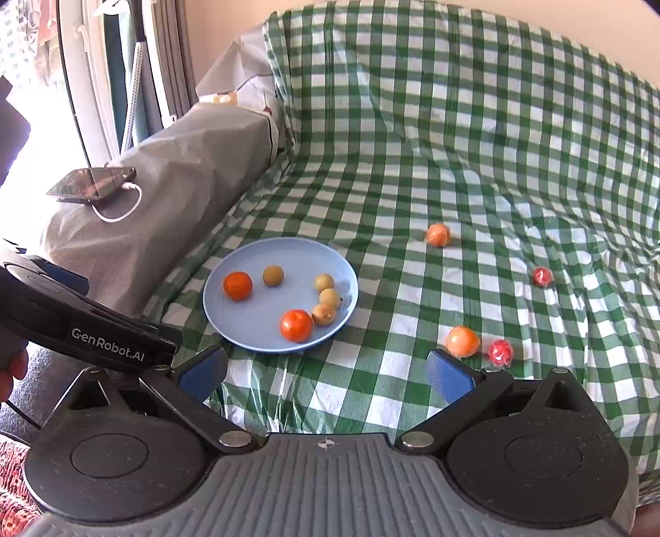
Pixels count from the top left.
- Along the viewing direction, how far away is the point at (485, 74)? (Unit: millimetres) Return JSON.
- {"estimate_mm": 518}
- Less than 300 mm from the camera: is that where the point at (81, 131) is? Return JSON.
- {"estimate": false}
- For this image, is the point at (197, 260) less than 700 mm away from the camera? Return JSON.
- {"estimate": true}
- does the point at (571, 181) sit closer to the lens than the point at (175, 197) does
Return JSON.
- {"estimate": false}
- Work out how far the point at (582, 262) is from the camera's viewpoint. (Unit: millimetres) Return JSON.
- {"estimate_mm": 431}
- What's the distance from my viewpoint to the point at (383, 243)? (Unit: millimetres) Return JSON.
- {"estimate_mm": 491}
